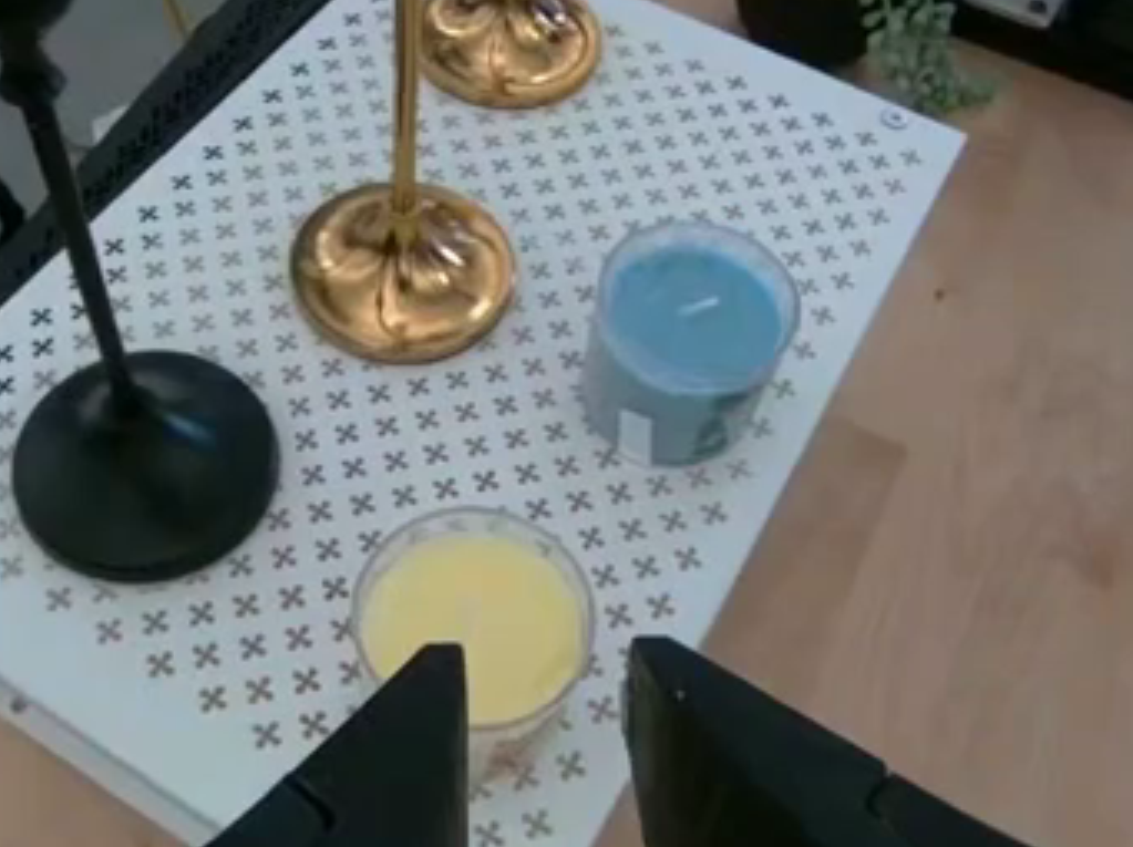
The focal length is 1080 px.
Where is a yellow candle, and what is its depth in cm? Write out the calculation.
Position in the image: (470, 592)
Opposite edges: (384, 574), (575, 673)
Size in the image = √((575 − 384)² + (673 − 574)²) = 215 px
Physical size ≈ 4.5 cm
Depth = focal length × physical size ÷ size in the image = 1080 × 4.5 ÷ 215 = 22.6 cm
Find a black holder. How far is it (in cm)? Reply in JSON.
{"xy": [144, 446], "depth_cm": 26.3}
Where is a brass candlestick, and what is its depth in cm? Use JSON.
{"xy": [403, 260], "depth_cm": 30.8}
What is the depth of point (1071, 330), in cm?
50.0
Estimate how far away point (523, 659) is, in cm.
22.2
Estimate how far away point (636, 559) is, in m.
0.279
